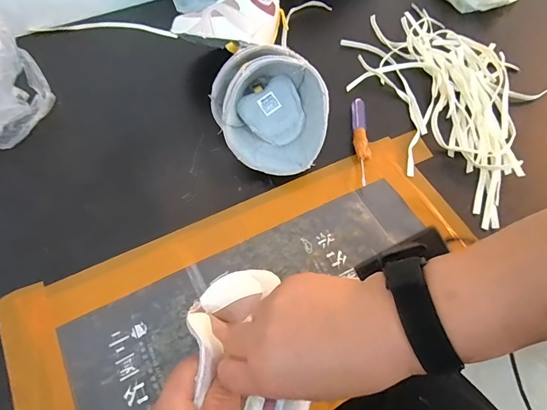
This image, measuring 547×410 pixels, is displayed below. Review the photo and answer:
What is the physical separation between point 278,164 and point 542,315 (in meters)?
0.269

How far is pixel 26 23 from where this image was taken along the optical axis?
0.534 metres

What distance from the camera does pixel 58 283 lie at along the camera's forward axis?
0.344 meters

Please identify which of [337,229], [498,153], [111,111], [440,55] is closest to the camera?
[337,229]

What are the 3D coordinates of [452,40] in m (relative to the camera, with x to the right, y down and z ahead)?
(0.249, -0.229, 0.509)

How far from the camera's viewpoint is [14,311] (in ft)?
1.073

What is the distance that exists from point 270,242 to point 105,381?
0.607 feet

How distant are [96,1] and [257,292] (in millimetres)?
560

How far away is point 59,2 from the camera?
567mm

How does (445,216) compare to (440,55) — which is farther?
(440,55)

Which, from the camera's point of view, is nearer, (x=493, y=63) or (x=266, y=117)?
(x=266, y=117)

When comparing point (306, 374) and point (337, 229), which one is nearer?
point (306, 374)

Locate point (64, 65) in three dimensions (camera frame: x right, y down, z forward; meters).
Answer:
(-0.315, -0.209, 0.551)

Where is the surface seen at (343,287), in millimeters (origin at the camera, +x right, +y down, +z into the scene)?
(44, 52, 232)

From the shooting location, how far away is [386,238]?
1.219 ft

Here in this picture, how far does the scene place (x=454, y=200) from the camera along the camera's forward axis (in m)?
0.401

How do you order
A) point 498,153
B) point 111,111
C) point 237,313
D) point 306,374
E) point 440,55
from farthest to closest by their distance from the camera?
point 111,111, point 440,55, point 498,153, point 237,313, point 306,374

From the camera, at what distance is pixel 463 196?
40.3 cm

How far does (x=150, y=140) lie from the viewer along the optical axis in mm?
641

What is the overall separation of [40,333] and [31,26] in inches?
18.02

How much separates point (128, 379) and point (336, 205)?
0.251 m

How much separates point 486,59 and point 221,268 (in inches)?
17.82

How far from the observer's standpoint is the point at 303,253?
0.361 meters
